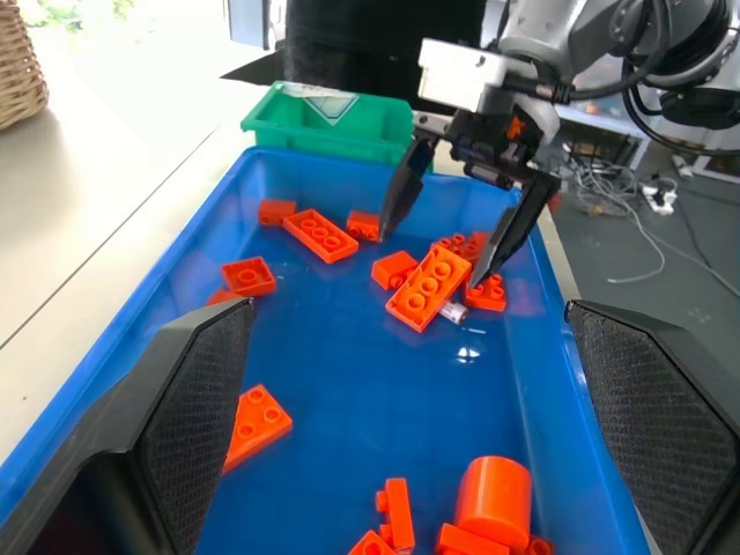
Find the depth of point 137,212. Roughly 39.2 cm from the viewpoint.
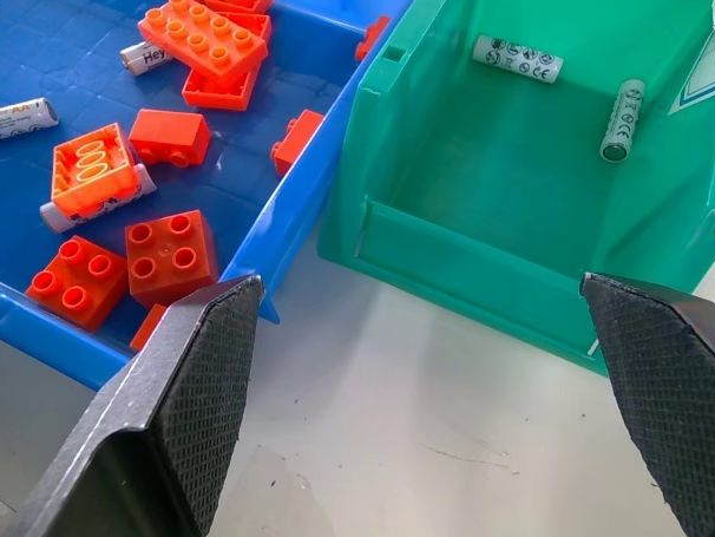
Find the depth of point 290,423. Roughly 18.3 cm from the viewpoint.
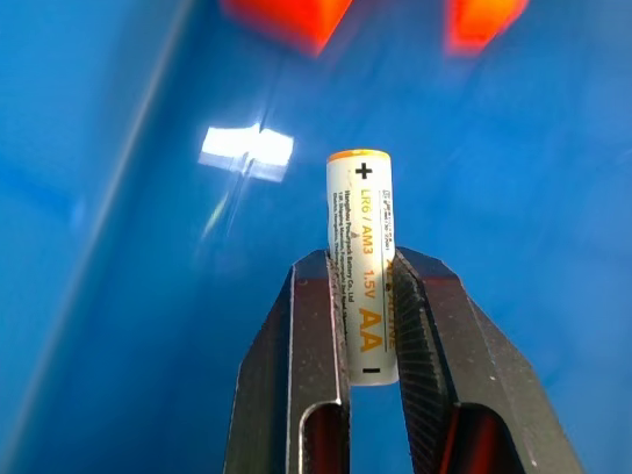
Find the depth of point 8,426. Roughly 10.0 cm from the viewpoint.
